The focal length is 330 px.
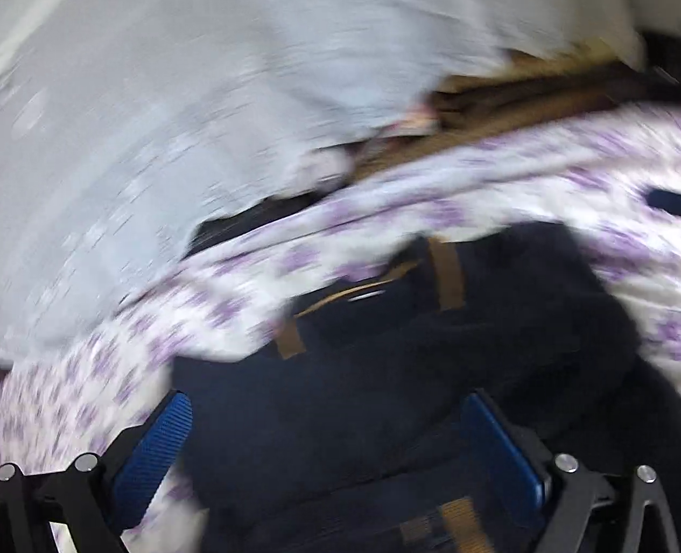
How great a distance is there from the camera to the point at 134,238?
0.515 meters

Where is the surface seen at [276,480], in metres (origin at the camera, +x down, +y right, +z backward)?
(0.137, -0.042, -0.189)

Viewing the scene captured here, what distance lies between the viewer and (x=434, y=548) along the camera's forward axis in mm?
121

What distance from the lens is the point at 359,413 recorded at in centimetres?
21.1

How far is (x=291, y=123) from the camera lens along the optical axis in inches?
17.83

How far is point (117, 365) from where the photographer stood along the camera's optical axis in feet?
1.218

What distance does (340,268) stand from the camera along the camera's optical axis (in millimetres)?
328

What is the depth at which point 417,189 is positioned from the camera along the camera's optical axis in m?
0.327

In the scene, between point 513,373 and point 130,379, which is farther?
point 130,379

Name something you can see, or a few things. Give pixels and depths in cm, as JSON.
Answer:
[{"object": "navy knit cardigan", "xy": [385, 394], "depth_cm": 21.5}]

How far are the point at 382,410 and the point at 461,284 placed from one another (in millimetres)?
117

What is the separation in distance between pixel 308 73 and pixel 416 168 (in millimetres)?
207

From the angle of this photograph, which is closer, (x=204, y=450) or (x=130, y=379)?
(x=204, y=450)

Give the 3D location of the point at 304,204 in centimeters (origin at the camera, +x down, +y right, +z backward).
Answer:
(-11.7, -5.8, -52.6)

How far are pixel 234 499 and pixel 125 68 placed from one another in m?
0.588

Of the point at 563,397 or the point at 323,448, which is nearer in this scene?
the point at 563,397

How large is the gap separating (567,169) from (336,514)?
36.1cm

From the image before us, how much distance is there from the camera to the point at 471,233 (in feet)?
0.925
